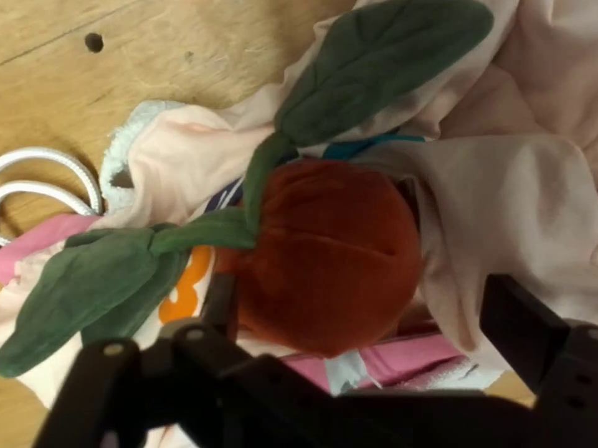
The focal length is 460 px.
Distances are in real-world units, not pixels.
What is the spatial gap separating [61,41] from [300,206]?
166mm

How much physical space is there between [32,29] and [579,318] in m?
0.272

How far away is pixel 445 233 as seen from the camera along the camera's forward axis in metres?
0.172

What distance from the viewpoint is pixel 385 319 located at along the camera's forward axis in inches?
6.10

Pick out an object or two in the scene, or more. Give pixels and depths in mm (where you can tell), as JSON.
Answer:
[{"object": "orange ball", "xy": [339, 267], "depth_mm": 149}, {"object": "pale pink cloth", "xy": [497, 193]}, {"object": "looped white cord", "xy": [40, 153]}]

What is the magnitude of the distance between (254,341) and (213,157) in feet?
0.297

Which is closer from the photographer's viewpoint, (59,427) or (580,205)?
(59,427)

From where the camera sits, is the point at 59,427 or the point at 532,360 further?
the point at 532,360

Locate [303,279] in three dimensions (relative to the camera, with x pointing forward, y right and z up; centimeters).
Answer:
(15.1, 0.1, -1.8)

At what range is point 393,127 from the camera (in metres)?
0.191

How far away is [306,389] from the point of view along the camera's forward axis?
0.088 meters

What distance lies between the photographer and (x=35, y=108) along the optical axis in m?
0.239

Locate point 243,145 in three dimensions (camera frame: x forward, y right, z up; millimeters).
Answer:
(208, -25, 36)

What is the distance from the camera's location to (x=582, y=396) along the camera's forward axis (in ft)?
0.293

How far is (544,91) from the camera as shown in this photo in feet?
0.658

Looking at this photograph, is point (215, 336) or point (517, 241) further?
point (517, 241)

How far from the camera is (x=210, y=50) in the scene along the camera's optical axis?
227 mm
